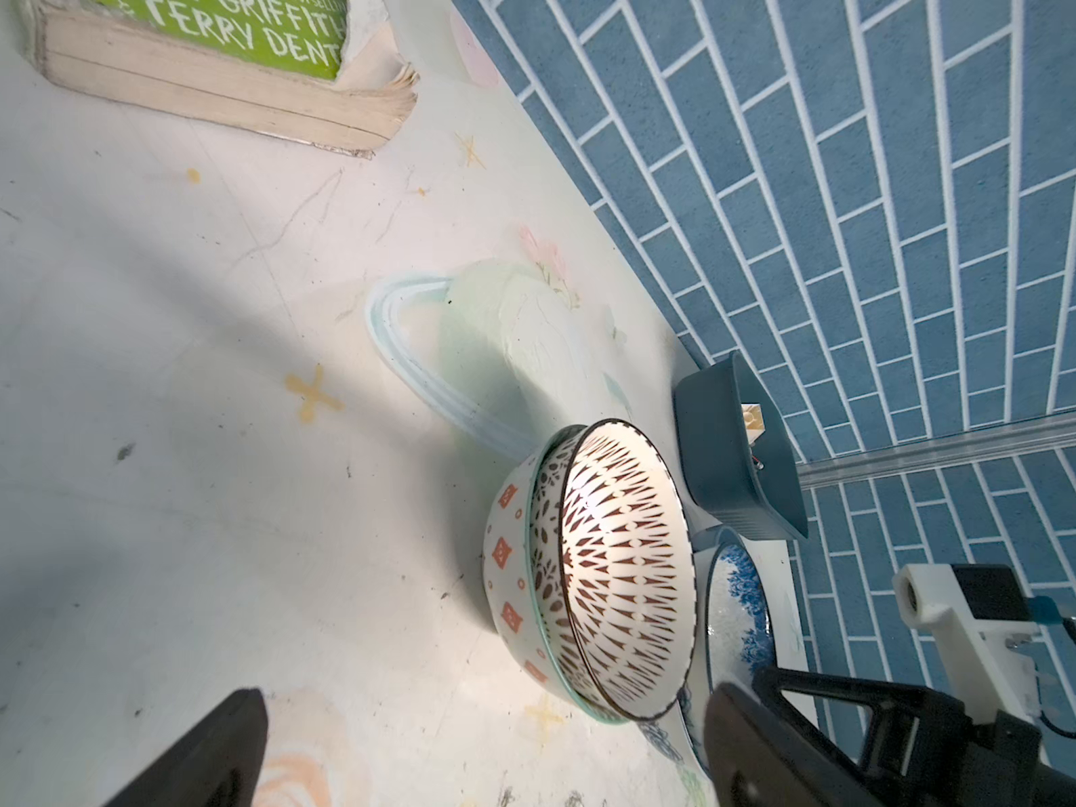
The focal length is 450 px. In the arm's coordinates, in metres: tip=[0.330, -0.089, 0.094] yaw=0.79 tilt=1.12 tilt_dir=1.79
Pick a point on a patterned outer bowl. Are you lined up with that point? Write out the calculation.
Patterned outer bowl: at (626, 546)
Where the gripper would land if it went straight down: (287, 673)
Offset right in the picture ≈ 0.154 m
Offset up in the picture ≈ 0.051 m
Picture right, in the arm's axes = (cos(yaw), sin(yaw)) = (cos(0.79), sin(0.79)) = (0.704, 0.710)
Picture up, in the arm's axes = (-sin(yaw), cos(yaw)) = (-0.710, 0.704)
Move = offset right · picture right + offset up · picture up = 0.154 · (0.704, 0.710) + 0.051 · (-0.710, 0.704) = (0.072, 0.145) m
New position = tip + move = (0.330, -0.089) + (0.072, 0.145) = (0.402, 0.056) m
Distance to move = √(0.072² + 0.145²) = 0.162 m
Lined up (within 0.02 m)? 0.162 ≥ 0.02, so no
